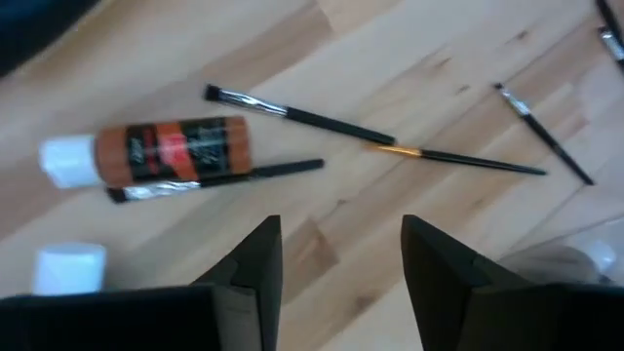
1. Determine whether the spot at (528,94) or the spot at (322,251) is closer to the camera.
the spot at (322,251)
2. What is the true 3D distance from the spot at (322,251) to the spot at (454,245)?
approx. 148 mm
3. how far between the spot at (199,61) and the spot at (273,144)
approx. 68 mm
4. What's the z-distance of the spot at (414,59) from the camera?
approx. 235 mm
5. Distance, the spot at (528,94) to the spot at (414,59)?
approx. 113 mm
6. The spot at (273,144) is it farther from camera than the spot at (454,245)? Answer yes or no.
yes
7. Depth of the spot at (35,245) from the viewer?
approx. 174 mm
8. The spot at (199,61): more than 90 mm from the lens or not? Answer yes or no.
yes
